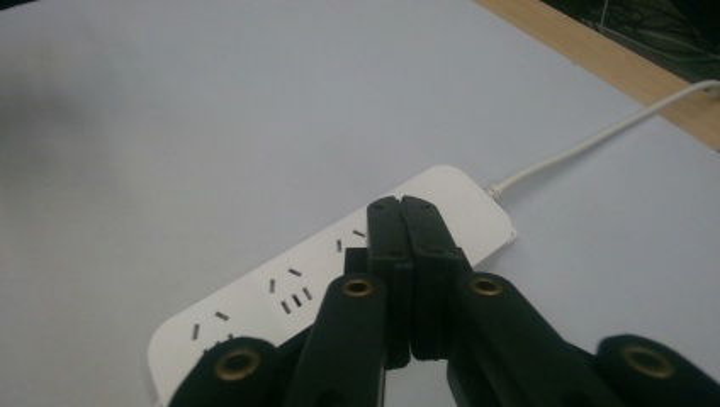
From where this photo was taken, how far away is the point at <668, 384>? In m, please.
0.050

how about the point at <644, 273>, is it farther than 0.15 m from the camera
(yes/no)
yes

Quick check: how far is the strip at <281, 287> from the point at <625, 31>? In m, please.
1.996

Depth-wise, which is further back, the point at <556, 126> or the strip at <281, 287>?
point at <556, 126>

